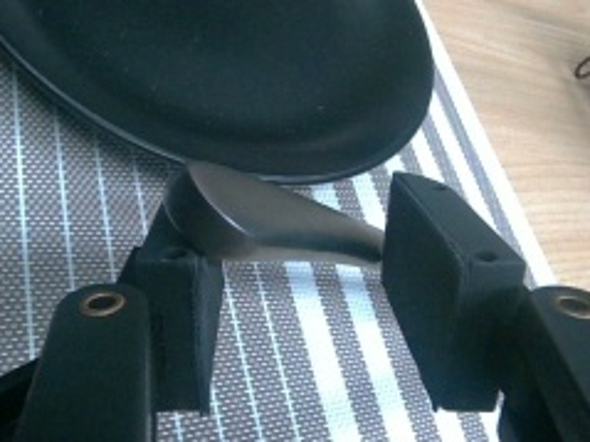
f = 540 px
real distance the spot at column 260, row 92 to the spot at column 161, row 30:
4.7 cm
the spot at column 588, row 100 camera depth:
38.5 cm
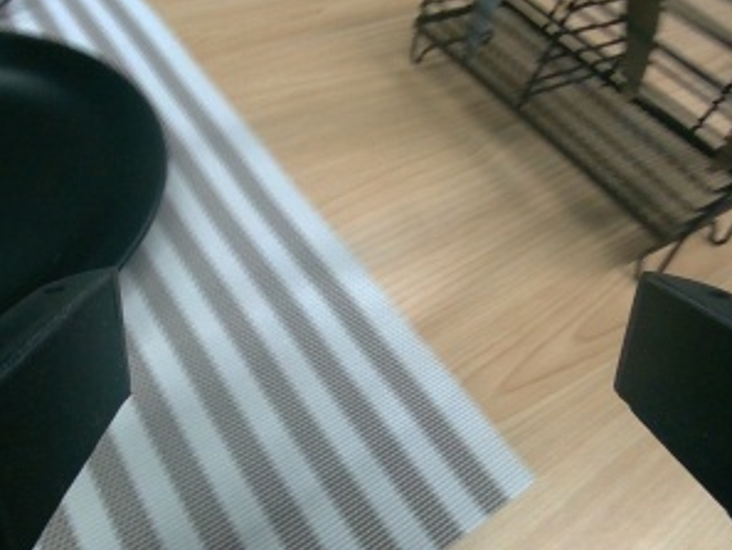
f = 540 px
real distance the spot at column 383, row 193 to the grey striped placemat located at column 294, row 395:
12.3 cm
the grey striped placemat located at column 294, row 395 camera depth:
21.2 cm
